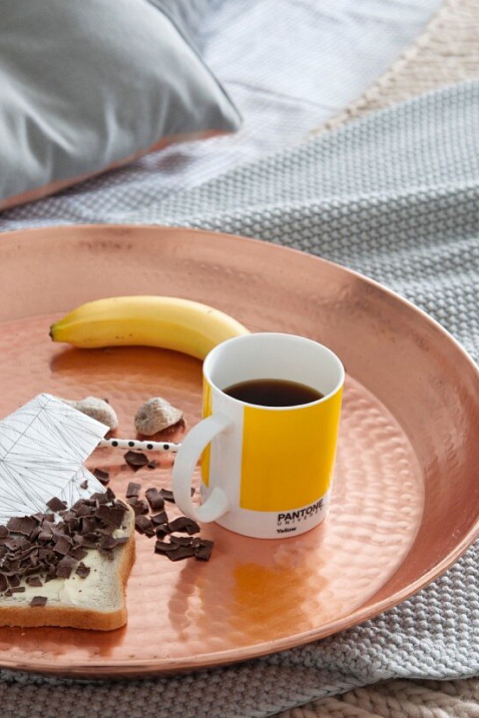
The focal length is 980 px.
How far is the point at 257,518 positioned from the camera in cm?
80

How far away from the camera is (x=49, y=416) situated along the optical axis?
34.6 inches

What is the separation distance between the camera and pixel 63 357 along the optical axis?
3.38 feet

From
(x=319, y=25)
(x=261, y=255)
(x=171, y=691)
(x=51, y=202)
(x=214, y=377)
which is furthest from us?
(x=319, y=25)

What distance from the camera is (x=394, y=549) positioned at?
81cm

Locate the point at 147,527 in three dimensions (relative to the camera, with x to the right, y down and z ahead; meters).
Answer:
(-0.08, 0.14, 0.80)

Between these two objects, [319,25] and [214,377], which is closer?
[214,377]

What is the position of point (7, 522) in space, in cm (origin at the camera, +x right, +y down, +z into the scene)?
(-18, 13, 76)

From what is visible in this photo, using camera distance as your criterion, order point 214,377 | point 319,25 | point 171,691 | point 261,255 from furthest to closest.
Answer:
1. point 319,25
2. point 261,255
3. point 214,377
4. point 171,691

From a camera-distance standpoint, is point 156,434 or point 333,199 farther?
point 333,199

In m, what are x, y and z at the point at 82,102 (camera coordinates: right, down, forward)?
(-0.22, -0.35, 1.36)

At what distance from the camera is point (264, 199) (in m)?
1.33

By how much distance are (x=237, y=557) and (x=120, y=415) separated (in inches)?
9.0

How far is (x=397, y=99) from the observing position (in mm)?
1622

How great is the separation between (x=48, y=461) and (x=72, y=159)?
63cm

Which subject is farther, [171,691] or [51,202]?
[51,202]

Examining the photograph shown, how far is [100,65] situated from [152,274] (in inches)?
15.6

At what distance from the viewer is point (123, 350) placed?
3.44 feet

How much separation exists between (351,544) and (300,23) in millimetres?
1319

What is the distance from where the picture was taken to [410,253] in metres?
1.24

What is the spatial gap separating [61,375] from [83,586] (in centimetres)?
34

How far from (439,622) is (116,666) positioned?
0.88ft

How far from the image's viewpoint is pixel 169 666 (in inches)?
25.4
